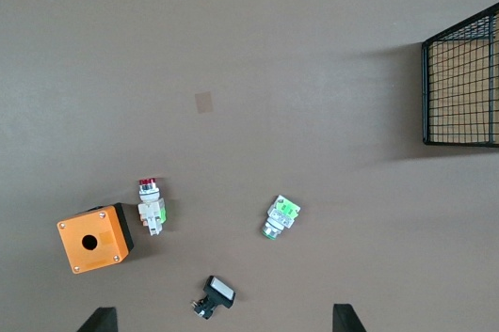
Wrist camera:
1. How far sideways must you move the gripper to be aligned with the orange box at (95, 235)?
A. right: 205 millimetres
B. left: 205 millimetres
B
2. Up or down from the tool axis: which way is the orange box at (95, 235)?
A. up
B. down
B
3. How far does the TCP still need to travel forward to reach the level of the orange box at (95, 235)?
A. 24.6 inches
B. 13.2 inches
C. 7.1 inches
B
